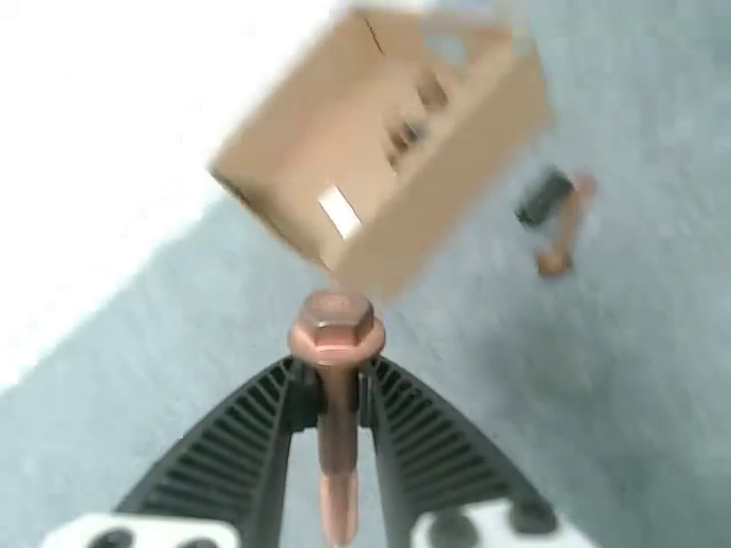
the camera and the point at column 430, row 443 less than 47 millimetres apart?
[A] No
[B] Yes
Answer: [A] No
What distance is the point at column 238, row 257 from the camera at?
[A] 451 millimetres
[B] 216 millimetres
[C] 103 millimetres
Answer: [A] 451 millimetres
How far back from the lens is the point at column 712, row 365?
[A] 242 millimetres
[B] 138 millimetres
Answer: [A] 242 millimetres
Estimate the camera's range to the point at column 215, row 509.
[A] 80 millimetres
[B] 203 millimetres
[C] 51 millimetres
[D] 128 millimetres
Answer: [A] 80 millimetres
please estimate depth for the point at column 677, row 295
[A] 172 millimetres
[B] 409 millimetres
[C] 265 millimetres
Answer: [C] 265 millimetres
